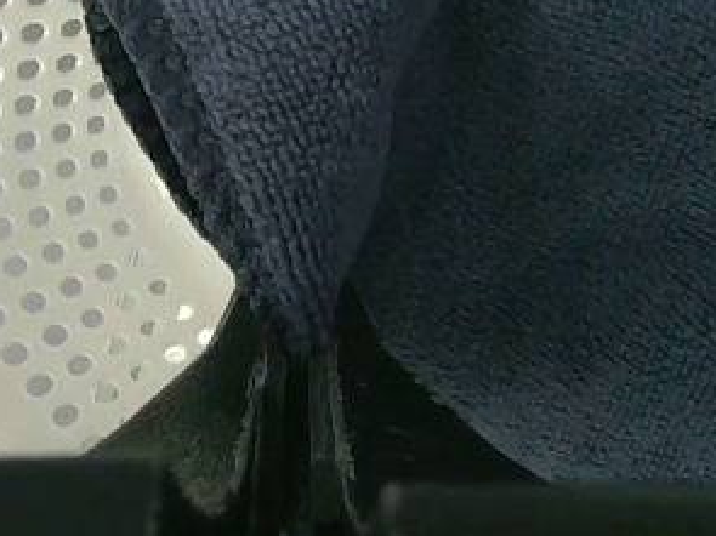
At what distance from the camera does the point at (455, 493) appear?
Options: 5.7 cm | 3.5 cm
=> 3.5 cm
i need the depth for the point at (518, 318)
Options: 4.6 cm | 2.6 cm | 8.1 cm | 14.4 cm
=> 14.4 cm
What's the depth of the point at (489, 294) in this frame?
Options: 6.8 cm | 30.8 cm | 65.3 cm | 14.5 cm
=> 14.5 cm
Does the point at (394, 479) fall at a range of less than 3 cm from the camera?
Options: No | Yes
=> No
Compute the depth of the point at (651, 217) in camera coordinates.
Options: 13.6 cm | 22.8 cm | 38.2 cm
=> 13.6 cm
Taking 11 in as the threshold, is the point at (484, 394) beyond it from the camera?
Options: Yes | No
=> No
